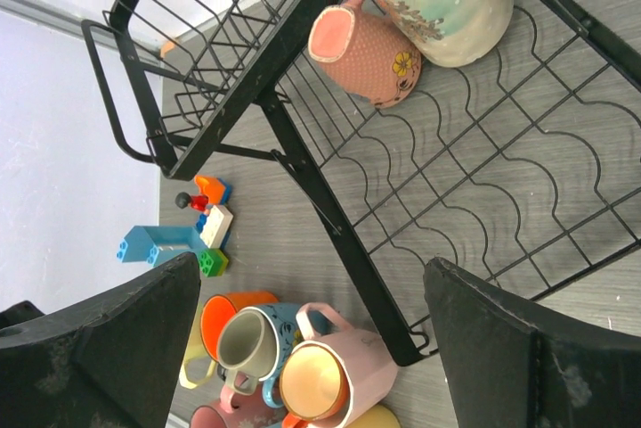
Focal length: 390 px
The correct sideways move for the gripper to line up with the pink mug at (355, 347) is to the right.
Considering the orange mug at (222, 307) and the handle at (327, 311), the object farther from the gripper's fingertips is the orange mug.
